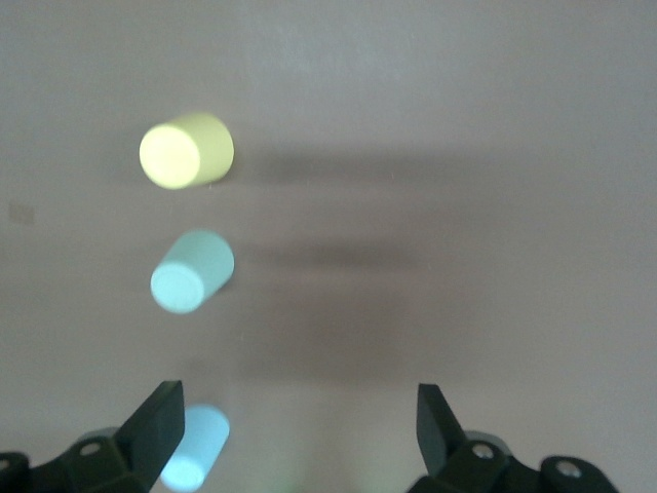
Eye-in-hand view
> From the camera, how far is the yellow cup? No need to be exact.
14 in
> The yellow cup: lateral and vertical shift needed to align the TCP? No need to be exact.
Left: 5 in and up: 5 in
